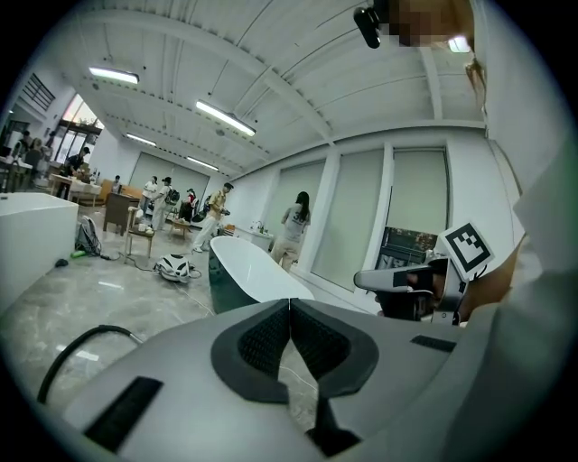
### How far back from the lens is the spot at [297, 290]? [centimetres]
112.7 cm

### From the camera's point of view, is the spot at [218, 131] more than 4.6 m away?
nope

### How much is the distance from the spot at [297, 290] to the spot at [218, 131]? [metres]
3.195 m

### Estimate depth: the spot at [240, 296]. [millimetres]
774 mm

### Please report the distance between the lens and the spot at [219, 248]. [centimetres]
138.3 cm

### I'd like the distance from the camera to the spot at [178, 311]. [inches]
35.5 in

